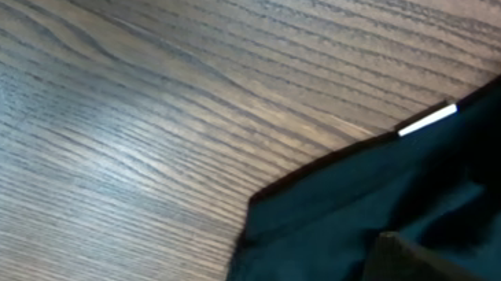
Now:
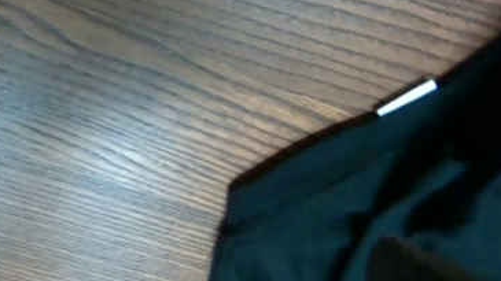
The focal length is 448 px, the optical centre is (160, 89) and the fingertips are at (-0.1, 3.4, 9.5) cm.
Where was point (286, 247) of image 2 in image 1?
[302, 261]
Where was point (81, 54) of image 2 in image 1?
[117, 65]
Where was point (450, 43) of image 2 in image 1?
[474, 69]
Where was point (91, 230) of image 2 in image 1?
[111, 237]
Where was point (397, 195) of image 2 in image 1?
[414, 214]
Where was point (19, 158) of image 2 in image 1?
[47, 164]
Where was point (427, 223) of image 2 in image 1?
[443, 241]
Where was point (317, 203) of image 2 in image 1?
[335, 219]
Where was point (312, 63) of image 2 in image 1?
[340, 83]
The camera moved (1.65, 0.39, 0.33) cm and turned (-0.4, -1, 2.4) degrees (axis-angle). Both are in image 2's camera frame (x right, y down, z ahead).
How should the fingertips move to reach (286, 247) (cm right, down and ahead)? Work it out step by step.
Same point in image 1: (302, 261)
Lens distortion: small
Without the rotation = (302, 261) rotated by (0.4, 1, -2.4) degrees = (317, 252)
Parallax in x = 317 - 286 = 31 px
Pixels from centre = 317 - 160 = 157 px
Depth = (focal length · move right - pixels from centre · move ahead) / parallax = (448 · 1.65 - 157 · 0.33) / 31 = (739.2 - 51.81) / 31 = 687.39 / 31 = 22.2 cm
Right of the camera = (x - centre x) · depth / focal length = (286 - 160) · 22.2 / 448 = 6.2 cm
Down from the camera = (y - centre y) · depth / focal length = (247 - 89) · 22.2 / 448 = 7.8 cm
Offset = (right, down, depth) - fingertips = (6.2, 7.8, 22.2) - (-0.1, 3.4, 9.5) = (6.3, 4.4, 12.7) cm
If I closed now, would that point be between the fingertips? no
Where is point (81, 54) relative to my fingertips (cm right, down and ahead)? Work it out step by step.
Same point in image 1: (117, 65)
Lens distortion: small
Without the rotation = (117, 65) rotated by (0.4, 1, -2.4) degrees = (124, 64)
Parallax in x = 124 - 81 = 43 px
Pixels from centre = 124 - 160 = -36 px
Depth = (focal length · move right - pixels from centre · move ahead) / parallax = (448 · 1.65 - (-36) · 0.33) / 43 = (739.2 - (-11.88)) / 43 = 751.08 / 43 = 17.5 cm
Right of the camera = (x - centre x) · depth / focal length = (81 - 160) · 17.5 / 448 = -3.1 cm
Down from the camera = (y - centre y) · depth / focal length = (54 - 89) · 17.5 / 448 = -1.4 cm
Offset = (right, down, depth) - fingertips = (-3.1, -1.4, 17.5) - (-0.1, 3.4, 9.5) = (-3.0, -4.8, 8.0) cm
If I closed now, would that point be between the fingertips? no
